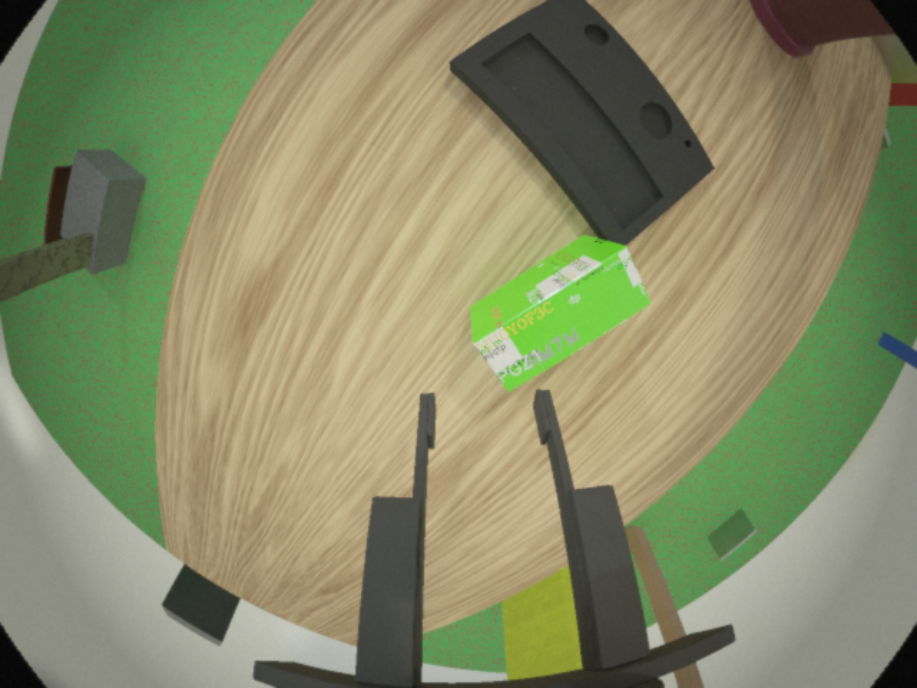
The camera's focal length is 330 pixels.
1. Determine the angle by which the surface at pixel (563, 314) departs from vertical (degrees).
90
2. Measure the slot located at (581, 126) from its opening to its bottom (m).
0.006
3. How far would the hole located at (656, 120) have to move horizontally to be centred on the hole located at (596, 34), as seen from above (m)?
0.068
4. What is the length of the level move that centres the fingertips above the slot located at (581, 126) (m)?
0.139
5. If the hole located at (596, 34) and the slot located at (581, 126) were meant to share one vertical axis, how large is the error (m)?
0.072
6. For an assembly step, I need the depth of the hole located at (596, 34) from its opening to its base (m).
0.007
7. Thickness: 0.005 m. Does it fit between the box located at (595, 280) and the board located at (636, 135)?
yes
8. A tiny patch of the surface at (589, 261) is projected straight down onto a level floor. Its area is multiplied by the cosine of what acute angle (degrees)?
89
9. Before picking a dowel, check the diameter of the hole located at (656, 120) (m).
0.026
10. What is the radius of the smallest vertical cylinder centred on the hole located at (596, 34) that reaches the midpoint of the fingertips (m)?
0.210
